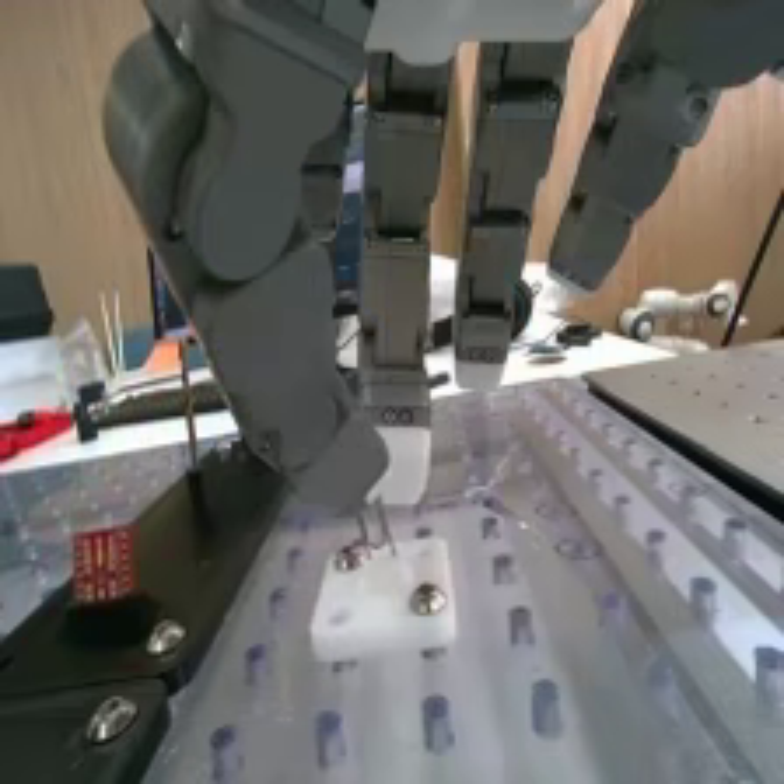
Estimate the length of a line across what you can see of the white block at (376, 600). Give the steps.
Physical span: about 3.9 cm
Edges: (317, 609), (452, 589)
Span in pixels = sqrt((452 - 317)^2 + (609 - 589)^2) = 136 px
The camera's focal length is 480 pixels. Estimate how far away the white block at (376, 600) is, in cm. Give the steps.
Depth = focal length * physical span / span in pixels = 480 * 3.9 / 136 = 13.8 cm
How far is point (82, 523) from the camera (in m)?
0.256
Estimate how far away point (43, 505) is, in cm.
29.2
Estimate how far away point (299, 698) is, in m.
0.120
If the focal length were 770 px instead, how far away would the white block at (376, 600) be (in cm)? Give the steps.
Depth = focal length * physical span / span in pixels = 770 * 3.9 / 136 = 22.1 cm
